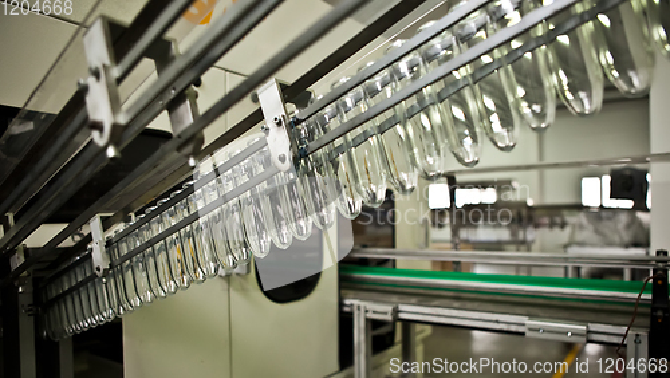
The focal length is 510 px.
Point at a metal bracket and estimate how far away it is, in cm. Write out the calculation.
Location: (102, 85)
Edges: (97, 20), (110, 154)
Apparent size = √((110 - 97)² + (154 - 20)²) = 135 px
True size ≈ 12.0 cm
Distance = focal length · true size / apparent size = 510 · 12.0 / 135 = 45.3 cm
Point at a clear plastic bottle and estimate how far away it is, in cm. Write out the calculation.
Location: (491, 85)
Edges: (462, 3), (509, 150)
Apparent size = √((509 - 462)² + (150 - 3)²) = 154 px
True size ≈ 14.6 cm
Distance = focal length · true size / apparent size = 510 · 14.6 / 154 = 48.4 cm
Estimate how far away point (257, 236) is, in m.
0.59
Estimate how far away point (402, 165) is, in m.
0.53
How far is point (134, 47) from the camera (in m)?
0.45
